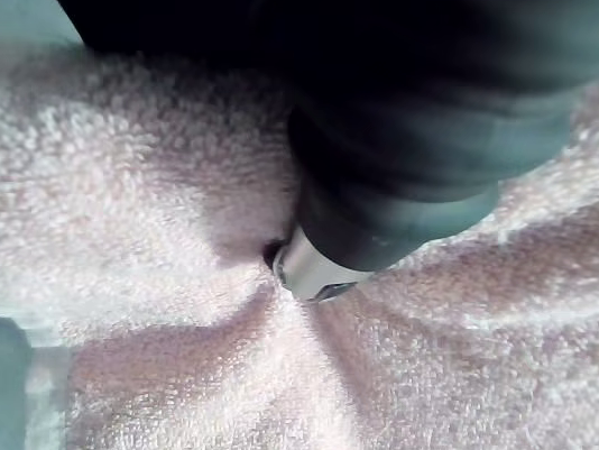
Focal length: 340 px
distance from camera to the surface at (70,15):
8.5 cm
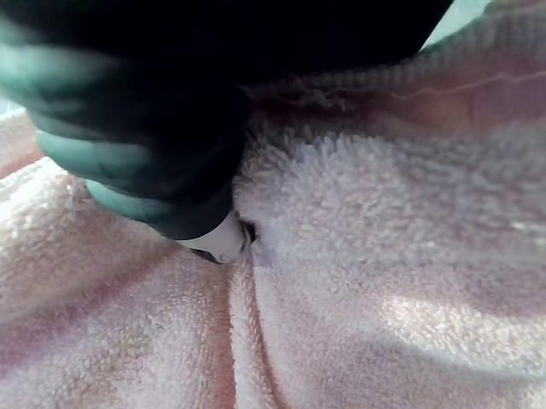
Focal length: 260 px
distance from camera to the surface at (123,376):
8.4 cm
